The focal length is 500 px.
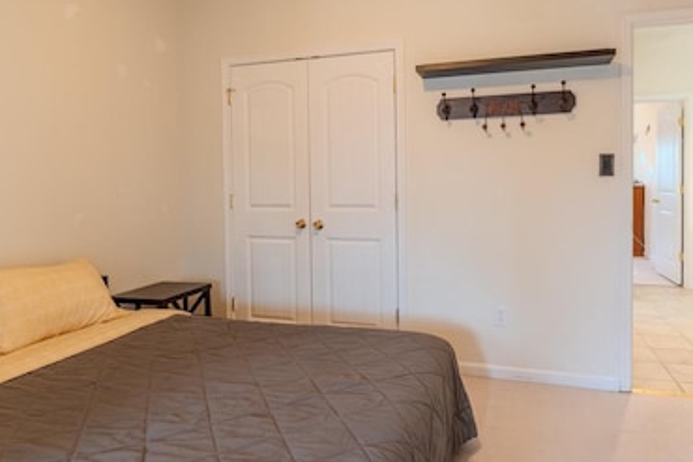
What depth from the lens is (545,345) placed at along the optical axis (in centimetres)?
304

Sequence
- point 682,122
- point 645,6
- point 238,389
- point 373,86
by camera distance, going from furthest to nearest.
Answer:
point 682,122 > point 373,86 > point 645,6 > point 238,389

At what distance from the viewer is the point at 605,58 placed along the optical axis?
262 cm

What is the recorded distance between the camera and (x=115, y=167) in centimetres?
325

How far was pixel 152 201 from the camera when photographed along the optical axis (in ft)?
11.7

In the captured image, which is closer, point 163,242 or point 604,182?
point 604,182

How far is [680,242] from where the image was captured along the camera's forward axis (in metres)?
5.33

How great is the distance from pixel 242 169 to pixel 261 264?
2.33ft

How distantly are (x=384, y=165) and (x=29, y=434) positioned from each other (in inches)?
92.7

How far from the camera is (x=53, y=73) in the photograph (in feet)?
9.18

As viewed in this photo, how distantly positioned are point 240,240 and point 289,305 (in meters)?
0.61

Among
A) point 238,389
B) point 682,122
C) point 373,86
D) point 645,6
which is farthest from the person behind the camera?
point 682,122

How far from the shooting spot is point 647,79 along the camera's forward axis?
5.12 meters

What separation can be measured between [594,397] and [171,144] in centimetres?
325

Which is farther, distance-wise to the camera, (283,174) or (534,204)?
(283,174)

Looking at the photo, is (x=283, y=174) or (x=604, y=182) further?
(x=283, y=174)

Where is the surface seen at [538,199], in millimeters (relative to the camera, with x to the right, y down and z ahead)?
(1162, -200, 2958)

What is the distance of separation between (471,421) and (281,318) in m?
1.74

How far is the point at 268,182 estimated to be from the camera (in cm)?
361

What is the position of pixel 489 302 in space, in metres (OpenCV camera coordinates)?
(0.90, 0.43, 3.13)

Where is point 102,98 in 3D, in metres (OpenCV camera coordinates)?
(-1.50, -0.83, 3.12)

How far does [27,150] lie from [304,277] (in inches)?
71.2

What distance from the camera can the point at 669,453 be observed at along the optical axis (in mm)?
2256
